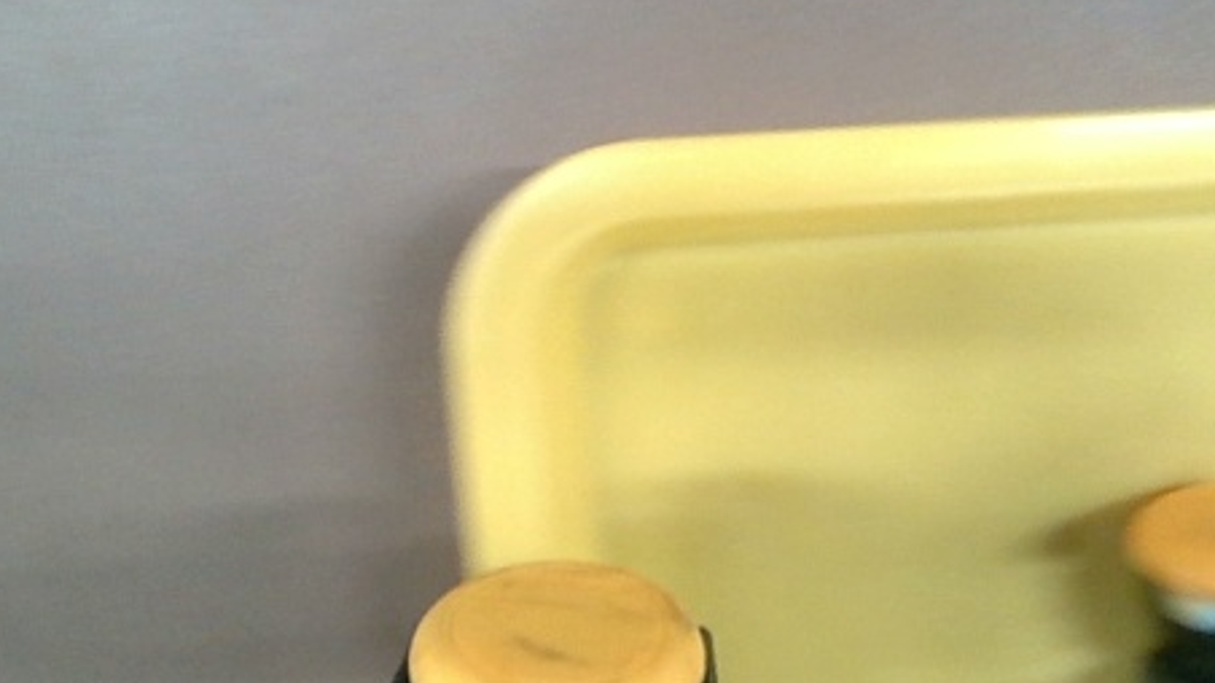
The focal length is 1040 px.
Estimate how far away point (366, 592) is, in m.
0.231
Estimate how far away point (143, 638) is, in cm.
22.9
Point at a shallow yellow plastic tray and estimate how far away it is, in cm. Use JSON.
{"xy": [856, 383], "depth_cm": 22.8}
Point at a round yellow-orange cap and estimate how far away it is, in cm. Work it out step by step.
Position in the image: (557, 660)
Opposite edges: (409, 664), (702, 664)
Size in the image = 702 - 409 = 293 px
True size ~ 3.7 cm
Depth = focal length * true size / size in the image = 1040 * 3.7 / 293 = 13.1 cm
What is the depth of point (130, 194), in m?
0.211
